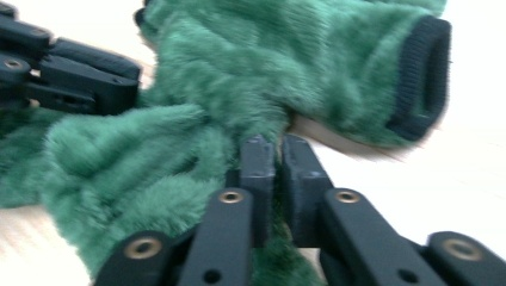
the dark ribbed hem seen at (420, 97) distance from lens: 10.3cm
true length of the dark ribbed hem seen at (420, 97): 4.7cm
